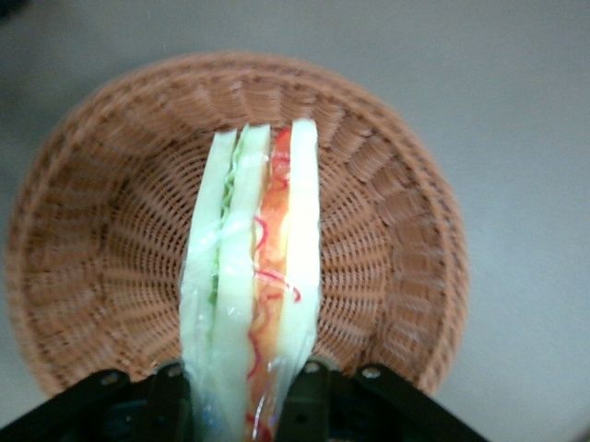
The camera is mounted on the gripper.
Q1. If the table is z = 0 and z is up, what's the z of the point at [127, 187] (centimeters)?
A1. 1.6 cm

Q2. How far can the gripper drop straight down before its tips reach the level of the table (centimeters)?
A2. 11.8 cm

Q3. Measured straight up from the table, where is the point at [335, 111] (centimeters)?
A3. 4.6 cm

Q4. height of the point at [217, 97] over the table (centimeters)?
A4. 3.8 cm

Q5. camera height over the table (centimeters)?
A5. 27.1 cm

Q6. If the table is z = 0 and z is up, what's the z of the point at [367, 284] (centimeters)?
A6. 1.7 cm

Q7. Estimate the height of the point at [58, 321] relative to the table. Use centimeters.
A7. 3.9 cm

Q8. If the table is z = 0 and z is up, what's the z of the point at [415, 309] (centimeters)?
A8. 3.7 cm

